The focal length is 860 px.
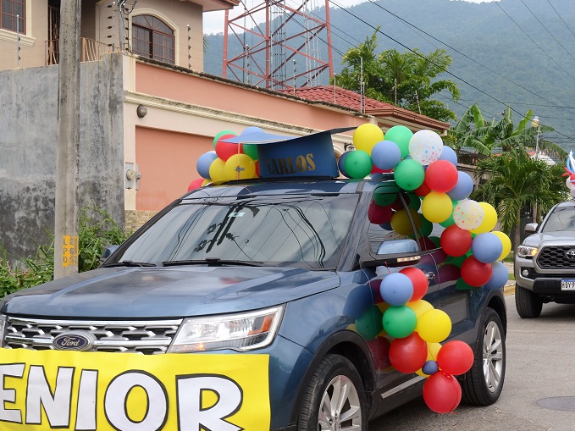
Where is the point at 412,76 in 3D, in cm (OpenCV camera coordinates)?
(665, -736, 4581)

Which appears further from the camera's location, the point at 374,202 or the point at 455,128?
the point at 455,128

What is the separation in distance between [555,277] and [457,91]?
32997 mm

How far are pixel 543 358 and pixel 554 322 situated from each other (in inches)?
147

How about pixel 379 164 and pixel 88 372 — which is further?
pixel 379 164

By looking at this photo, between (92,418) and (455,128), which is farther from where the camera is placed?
(455,128)

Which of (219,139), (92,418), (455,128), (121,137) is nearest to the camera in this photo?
(92,418)

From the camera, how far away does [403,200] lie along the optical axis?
623cm

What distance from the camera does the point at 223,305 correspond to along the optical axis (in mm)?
4274

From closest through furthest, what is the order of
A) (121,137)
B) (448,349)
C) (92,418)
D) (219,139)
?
(92,418) → (448,349) → (219,139) → (121,137)

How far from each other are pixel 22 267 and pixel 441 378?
471 inches

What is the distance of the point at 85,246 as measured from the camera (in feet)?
47.1

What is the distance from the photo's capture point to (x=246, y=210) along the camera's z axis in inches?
227

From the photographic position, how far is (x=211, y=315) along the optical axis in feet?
13.8

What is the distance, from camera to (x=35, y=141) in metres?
16.5

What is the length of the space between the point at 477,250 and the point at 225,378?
114 inches

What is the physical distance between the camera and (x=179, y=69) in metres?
17.4

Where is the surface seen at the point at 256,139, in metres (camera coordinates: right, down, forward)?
(-0.23, -0.56, 6.36)

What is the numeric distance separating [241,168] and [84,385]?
269 cm

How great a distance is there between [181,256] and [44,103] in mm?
11817

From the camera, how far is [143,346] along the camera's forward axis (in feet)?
13.7

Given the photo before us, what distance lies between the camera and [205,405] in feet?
13.5

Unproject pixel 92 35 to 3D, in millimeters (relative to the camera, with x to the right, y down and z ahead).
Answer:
(-5605, -5190, 25255)
